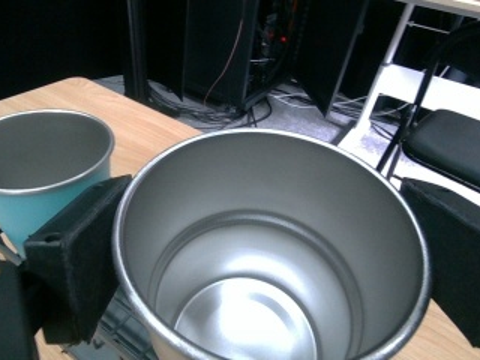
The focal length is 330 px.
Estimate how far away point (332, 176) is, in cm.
10.2
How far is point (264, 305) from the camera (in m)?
0.124
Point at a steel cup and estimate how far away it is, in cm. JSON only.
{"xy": [273, 248], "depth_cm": 12.5}
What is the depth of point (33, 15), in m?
1.299
